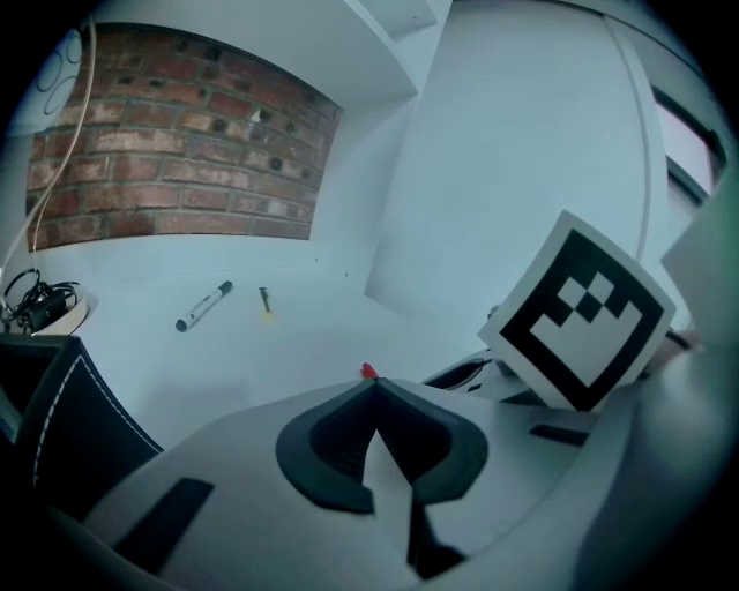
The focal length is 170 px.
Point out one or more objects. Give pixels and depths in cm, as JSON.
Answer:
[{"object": "pen", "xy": [370, 369], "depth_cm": 19.5}]

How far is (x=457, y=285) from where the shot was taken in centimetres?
33.3

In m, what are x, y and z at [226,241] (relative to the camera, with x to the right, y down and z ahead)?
(-0.326, -0.116, 0.319)

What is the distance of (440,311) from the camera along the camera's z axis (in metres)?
0.357

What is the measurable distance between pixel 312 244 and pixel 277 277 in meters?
0.172

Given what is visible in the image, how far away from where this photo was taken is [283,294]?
1.048 feet

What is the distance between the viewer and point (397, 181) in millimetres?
347

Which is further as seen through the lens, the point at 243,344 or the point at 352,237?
the point at 352,237

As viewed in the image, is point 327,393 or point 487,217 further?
point 487,217

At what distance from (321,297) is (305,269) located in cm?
18.1

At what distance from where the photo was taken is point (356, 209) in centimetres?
40.4

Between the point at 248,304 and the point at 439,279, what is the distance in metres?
0.360

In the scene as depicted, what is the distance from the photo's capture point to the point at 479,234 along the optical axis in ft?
0.966

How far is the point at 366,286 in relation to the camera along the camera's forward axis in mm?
438

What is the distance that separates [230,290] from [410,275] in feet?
1.196

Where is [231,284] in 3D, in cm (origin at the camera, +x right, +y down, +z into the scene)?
(-25.9, -1.6, 27.2)

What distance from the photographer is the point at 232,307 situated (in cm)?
23.0

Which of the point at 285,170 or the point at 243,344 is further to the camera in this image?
the point at 285,170
